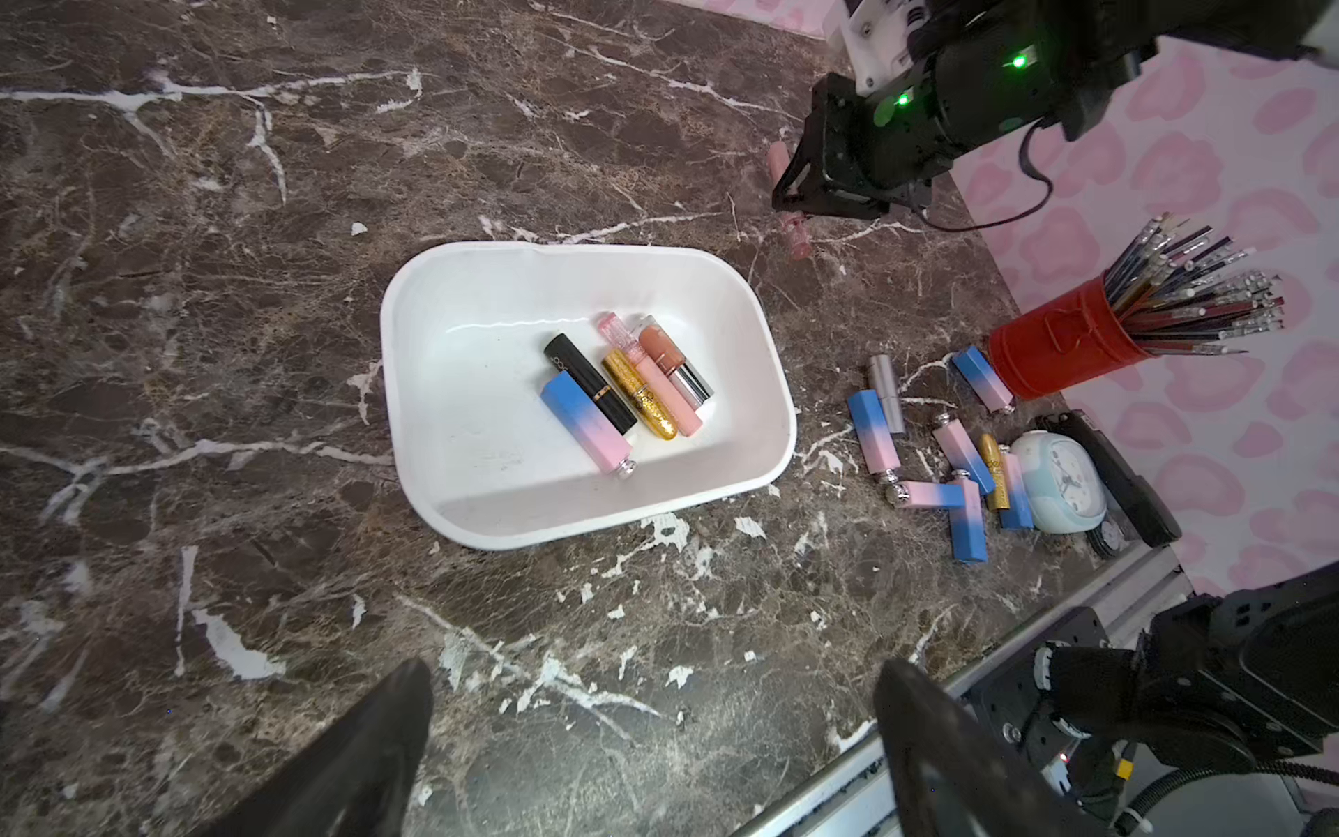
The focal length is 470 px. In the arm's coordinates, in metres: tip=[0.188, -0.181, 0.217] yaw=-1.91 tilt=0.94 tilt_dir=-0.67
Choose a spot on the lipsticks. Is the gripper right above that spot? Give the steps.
Lipsticks: pixel (630, 390)
Where the gripper would land: (512, 647)
Gap right in the picture ~ 0.062 m
Gap up in the picture ~ 0.157 m
Picture right, in the arm's axes = (cos(yaw), sin(yaw)) = (cos(-1.91), sin(-1.91)) = (-0.333, -0.943)
Picture up, in the arm's axes = (-sin(yaw), cos(yaw)) = (0.943, -0.333)
Move = gap right * picture right + gap up * picture up = 0.062 * (-0.333, -0.943) + 0.157 * (0.943, -0.333) = (0.127, -0.111) m
Goal = tip + move = (0.188, -0.181) + (0.127, -0.111) = (0.315, -0.292) m
Distance to move = sqrt(0.127**2 + (-0.111)**2) = 0.169 m
Lined up (within 0.02 m)? 0.169 >= 0.02, so no
